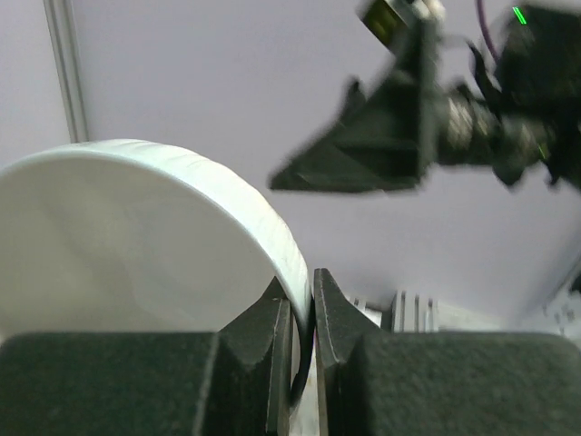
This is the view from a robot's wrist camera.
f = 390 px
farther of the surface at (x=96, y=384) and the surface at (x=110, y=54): the surface at (x=110, y=54)
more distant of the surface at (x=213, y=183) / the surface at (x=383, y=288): the surface at (x=383, y=288)
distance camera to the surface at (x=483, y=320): 0.813 m
